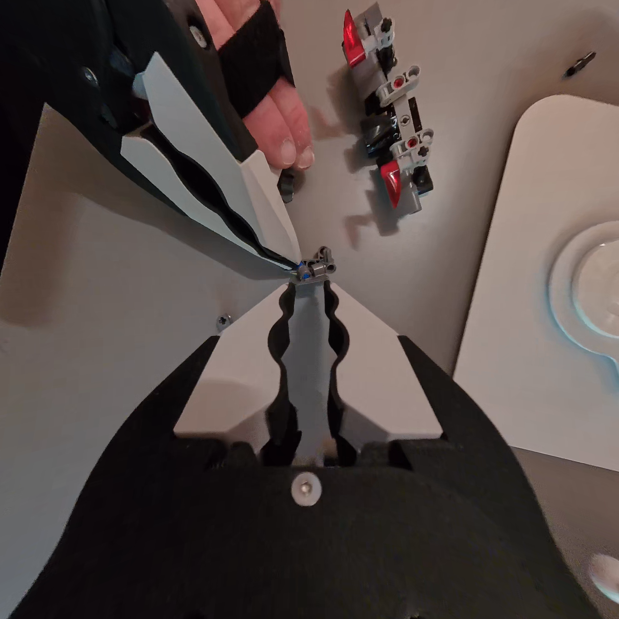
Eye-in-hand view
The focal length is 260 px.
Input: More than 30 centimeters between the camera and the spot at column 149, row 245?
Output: no
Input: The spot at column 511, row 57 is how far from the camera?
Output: 16.9 centimeters
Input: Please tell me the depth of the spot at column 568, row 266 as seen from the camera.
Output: 16.3 centimeters
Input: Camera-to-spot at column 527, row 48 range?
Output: 16.9 centimeters
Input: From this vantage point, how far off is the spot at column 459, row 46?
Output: 16.9 centimeters
